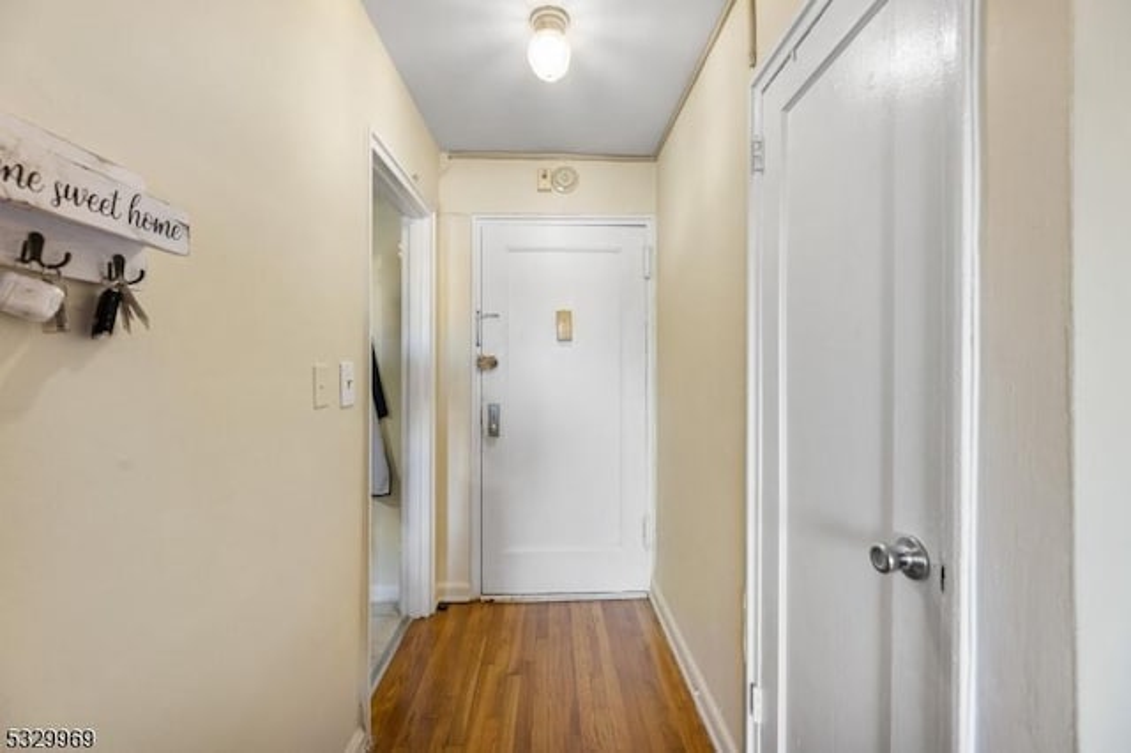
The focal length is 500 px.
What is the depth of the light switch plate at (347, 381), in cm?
144.5
